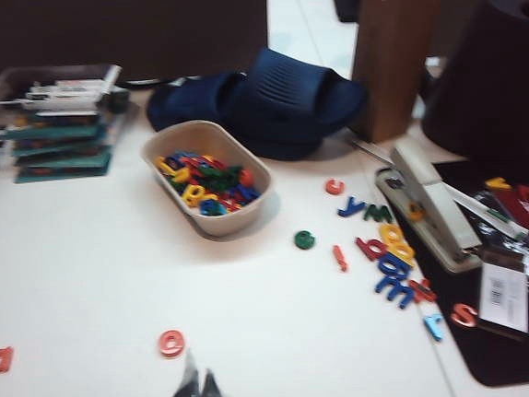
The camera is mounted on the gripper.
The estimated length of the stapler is 6 in.
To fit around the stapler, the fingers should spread 2 in.
